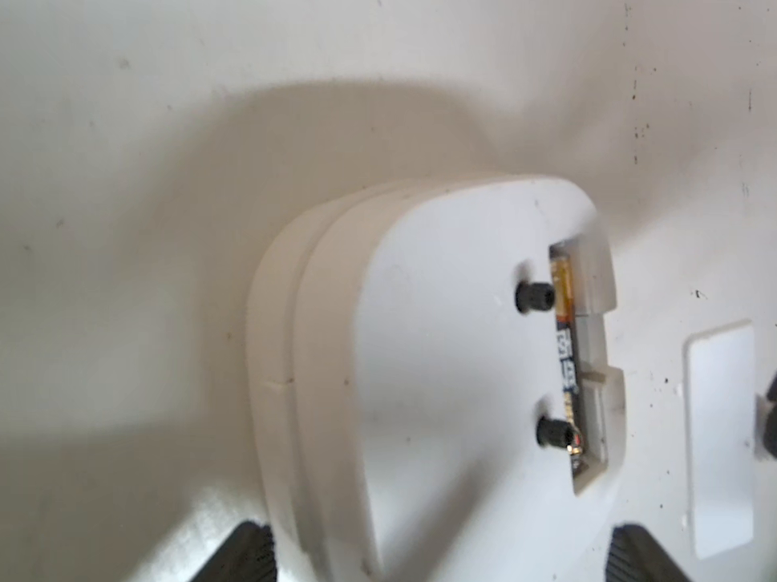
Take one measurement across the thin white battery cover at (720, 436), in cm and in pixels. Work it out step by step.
Actual size ≈ 11.8 cm
Endpoints: (718, 328), (723, 552)
Size in pixels = sqrt((723 - 718)^2 + (552 - 328)^2) = 224 px
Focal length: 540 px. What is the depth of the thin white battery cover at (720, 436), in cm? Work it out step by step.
Distance = focal length * actual size / size in pixels = 540 * 11.8 / 224 = 28.4 cm
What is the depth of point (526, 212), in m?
0.13
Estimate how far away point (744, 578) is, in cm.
32.5
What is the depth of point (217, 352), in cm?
10.6
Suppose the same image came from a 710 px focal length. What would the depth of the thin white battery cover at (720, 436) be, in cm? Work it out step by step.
Distance = focal length * actual size / size in pixels = 710 * 11.8 / 224 = 37.4 cm
